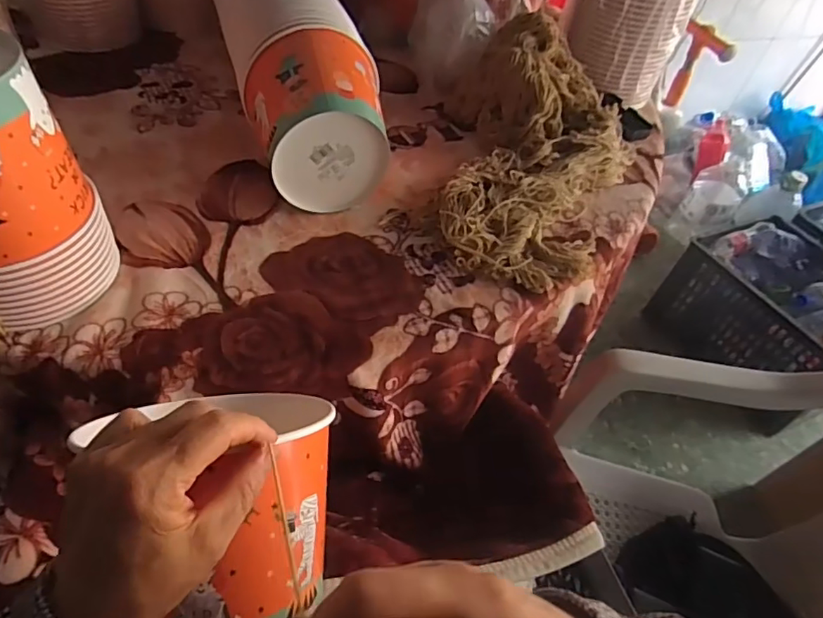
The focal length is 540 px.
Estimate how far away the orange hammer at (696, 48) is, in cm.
142.2
